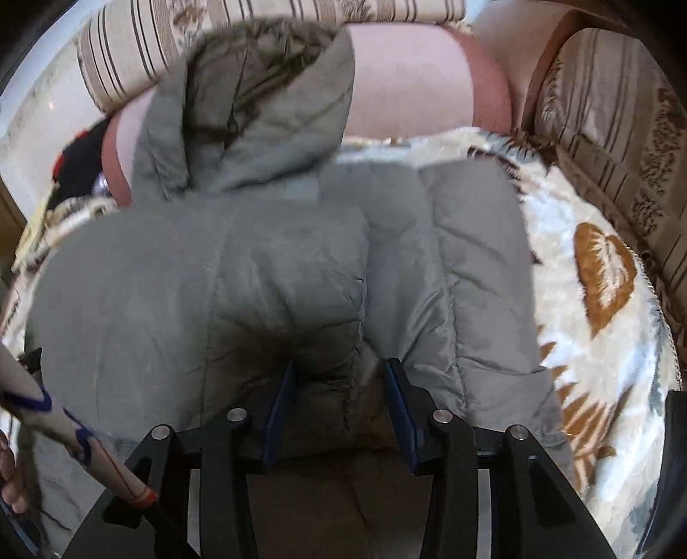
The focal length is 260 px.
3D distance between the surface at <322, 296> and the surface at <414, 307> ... 46 mm.
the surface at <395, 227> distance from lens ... 143 mm.
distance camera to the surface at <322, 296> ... 132 mm.
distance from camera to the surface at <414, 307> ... 121 mm.
